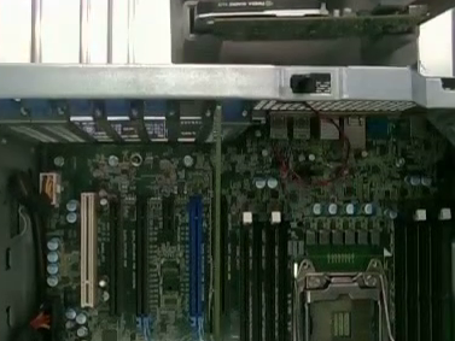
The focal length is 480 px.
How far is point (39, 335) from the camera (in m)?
0.327
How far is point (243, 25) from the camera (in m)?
0.326
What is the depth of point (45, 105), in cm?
25.6
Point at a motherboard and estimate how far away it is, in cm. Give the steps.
Position in the image: (281, 241)
Opposite edges: (48, 265), (439, 263)
Apparent size = sqrt((439 - 48)^2 + (265 - 263)^2) = 391 px
Real size ≈ 30.7 cm
Depth = focal length * real size / apparent size = 480 * 30.7 / 391 = 37.7 cm
